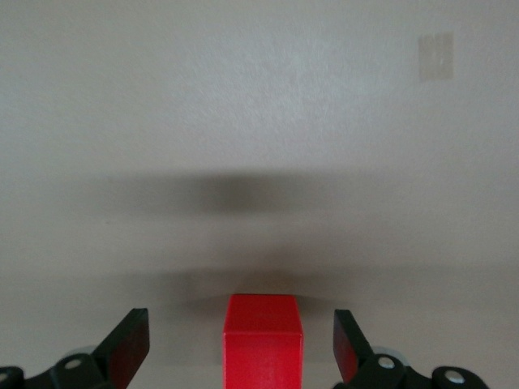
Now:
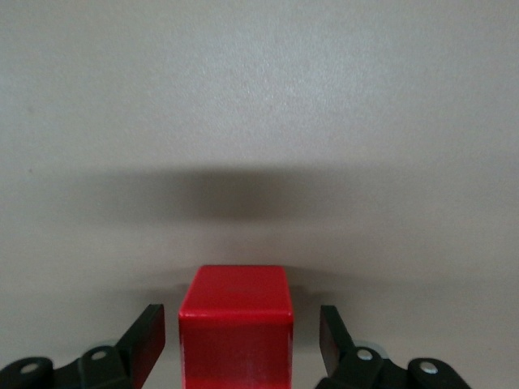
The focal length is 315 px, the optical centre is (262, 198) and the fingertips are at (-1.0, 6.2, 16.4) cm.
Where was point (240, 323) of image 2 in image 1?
[265, 341]
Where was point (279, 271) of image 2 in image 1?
[291, 299]
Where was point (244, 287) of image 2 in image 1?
[265, 313]
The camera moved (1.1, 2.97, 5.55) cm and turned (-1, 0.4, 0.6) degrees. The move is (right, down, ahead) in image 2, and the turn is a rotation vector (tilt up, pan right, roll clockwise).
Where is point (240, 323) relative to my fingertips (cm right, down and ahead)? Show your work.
Same point in image 1: (265, 341)
Lens distortion: small
Without the rotation = (265, 341) rotated by (1, -0.4, -0.6) degrees = (264, 334)
Disparity in x = 264 - 240 = 24 px
Pixels from centre = 264 - 262 = 2 px
Depth = (focal length * move right - pixels from centre * move ahead) / disparity = (315 * 1.1 - 2 * 5.55) / 24 = (346.5 - 11.1) / 24 = 335.4 / 24 = 14.0 cm
Right of the camera = (x - centre x) * depth / focal length = (240 - 262) * 14.0 / 315 = -1.0 cm
Down from the camera = (y - centre y) * depth / focal length = (323 - 198) * 14.0 / 315 = 5.6 cm
Offset = (right, down, depth) - fingertips = (-1.0, 5.6, 14.0) - (-1.0, 6.2, 16.4) = (0.0, -0.6, -2.4) cm
Would the fingertips close on that exact spot? yes
